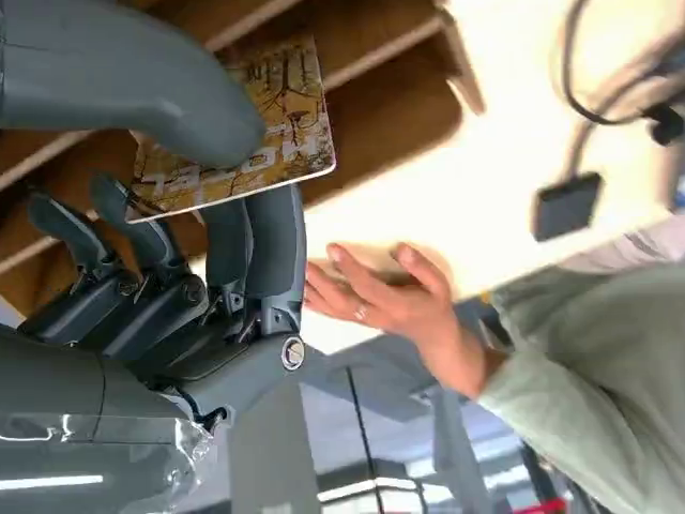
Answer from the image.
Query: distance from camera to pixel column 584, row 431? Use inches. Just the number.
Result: 22.2
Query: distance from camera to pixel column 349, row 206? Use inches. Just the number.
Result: 16.9
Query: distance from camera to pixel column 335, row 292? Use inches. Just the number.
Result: 18.2
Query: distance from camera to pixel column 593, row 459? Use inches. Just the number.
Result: 22.2
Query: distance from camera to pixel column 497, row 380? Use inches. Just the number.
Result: 22.2
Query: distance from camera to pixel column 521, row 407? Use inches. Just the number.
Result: 22.1
